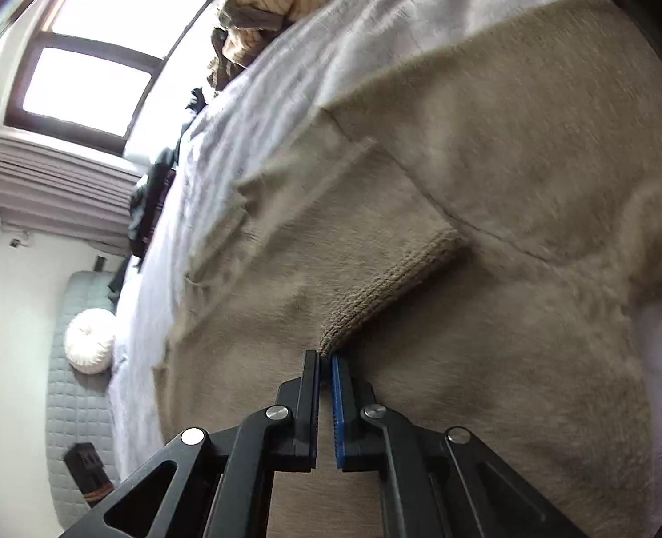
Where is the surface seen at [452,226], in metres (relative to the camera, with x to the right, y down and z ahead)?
(0.045, -0.016, 0.094)

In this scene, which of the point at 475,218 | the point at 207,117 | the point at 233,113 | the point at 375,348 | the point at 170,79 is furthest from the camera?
the point at 170,79

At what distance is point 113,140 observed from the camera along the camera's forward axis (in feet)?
4.29

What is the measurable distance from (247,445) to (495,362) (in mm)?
77

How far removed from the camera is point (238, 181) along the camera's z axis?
0.23 metres

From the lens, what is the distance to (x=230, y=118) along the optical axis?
0.35 metres

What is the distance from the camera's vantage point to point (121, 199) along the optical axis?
57.21 inches

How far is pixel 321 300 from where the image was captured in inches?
5.25

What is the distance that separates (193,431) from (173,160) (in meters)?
0.86

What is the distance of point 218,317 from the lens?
21.4 cm

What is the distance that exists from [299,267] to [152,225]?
693 millimetres

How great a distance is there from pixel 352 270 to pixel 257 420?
76mm

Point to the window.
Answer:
[90, 75]

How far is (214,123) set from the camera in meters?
0.38

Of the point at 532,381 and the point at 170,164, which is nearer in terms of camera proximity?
the point at 532,381

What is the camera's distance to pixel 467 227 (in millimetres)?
90

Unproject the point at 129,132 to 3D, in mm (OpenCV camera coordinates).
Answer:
(-1390, -997, 1349)

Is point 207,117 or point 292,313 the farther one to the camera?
point 207,117
